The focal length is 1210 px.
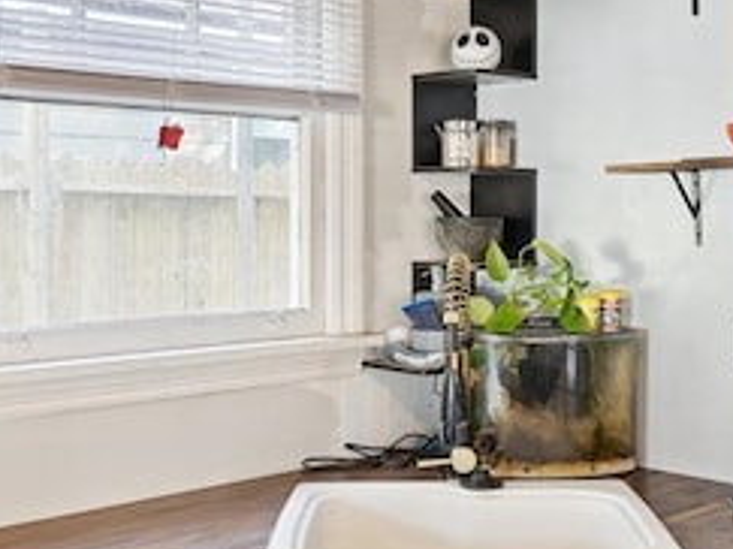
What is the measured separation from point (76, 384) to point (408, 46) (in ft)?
3.31

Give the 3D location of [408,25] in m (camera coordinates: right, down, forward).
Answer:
(0.09, -0.53, 2.56)

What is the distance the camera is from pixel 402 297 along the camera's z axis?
2.57 m

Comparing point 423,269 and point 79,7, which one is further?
point 423,269

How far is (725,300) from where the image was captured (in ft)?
7.30

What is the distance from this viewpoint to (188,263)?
2.29 metres

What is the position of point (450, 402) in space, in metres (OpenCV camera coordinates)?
(0.16, 0.24, 2.30)

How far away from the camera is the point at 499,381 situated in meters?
2.27

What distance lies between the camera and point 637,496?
2.11 meters

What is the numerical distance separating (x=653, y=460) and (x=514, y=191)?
635 millimetres

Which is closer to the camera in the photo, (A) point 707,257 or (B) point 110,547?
(B) point 110,547

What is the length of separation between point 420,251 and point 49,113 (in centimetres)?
85

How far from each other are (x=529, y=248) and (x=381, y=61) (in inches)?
19.6

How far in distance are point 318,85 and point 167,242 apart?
44 cm

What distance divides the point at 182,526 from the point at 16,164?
0.66 metres

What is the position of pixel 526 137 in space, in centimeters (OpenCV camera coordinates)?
(34, -29, 255)

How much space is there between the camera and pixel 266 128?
239cm

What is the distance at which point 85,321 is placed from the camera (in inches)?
84.5

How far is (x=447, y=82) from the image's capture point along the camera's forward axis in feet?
8.49

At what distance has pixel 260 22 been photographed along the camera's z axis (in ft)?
7.66

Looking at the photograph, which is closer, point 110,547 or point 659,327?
point 110,547
